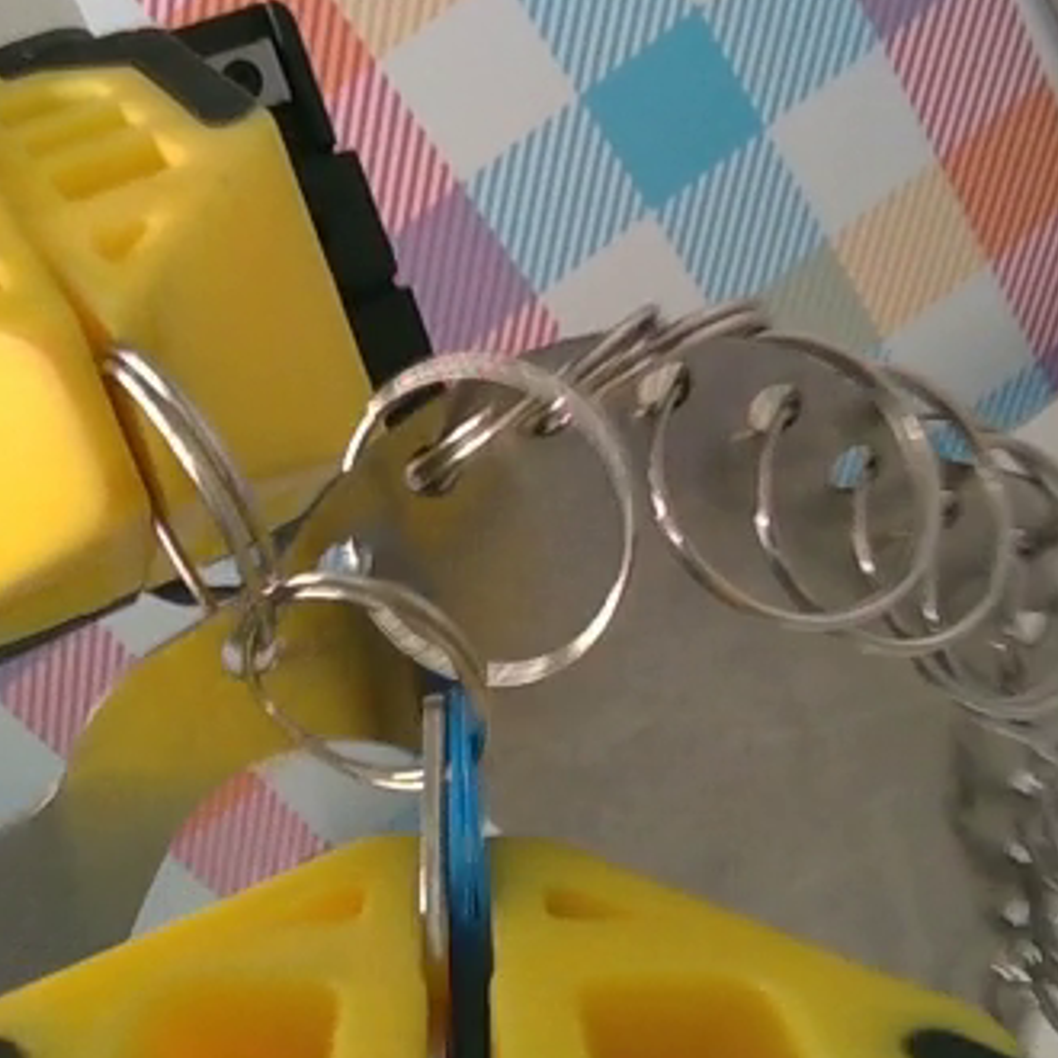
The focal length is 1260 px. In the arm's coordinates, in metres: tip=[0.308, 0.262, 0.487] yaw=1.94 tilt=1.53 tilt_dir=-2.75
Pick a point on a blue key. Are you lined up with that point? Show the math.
Blue key: pixel (453, 780)
Spot straight below the gripper: below the image
Offset right in the image ≈ 0.007 m
Offset up in the image ≈ -0.003 m
Image right, in the arm's axes = (cos(yaw), sin(yaw)) = (cos(1.94), sin(1.94)) = (-0.361, 0.933)
Image up, in the arm's axes = (-sin(yaw), cos(yaw)) = (-0.933, -0.361)
Move = offset right × image right + offset up × image up = 0.007 × (-0.361, 0.933) + (-0.003) × (-0.933, -0.361) = (0.000, 0.008) m
Target = tip + move = (0.308, 0.262) + (0.000, 0.008) = (0.308, 0.270) m
Length of the move = √(0.000² + 0.008²) = 0.008 m
Lined up (within 0.02 m)? 0.008 < 0.02, so yes
